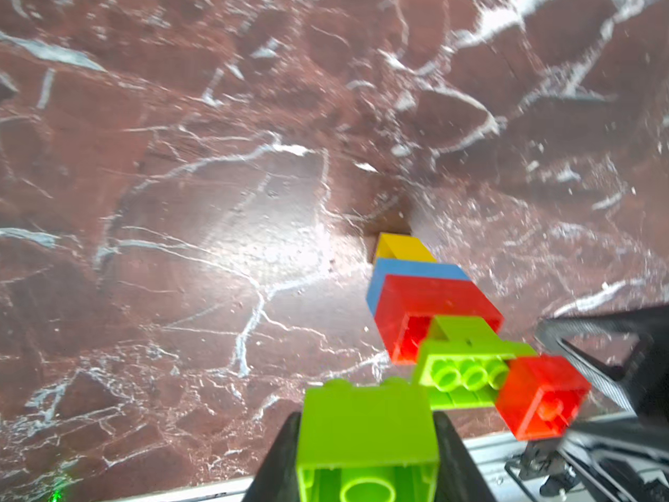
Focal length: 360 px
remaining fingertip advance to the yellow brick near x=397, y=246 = 165 millimeters
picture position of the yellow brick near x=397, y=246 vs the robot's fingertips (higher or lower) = higher
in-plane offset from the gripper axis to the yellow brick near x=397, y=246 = 22 millimeters right / 44 millimeters down
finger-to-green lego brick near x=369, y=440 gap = 17 millimeters
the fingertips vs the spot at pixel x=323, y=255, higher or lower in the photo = lower
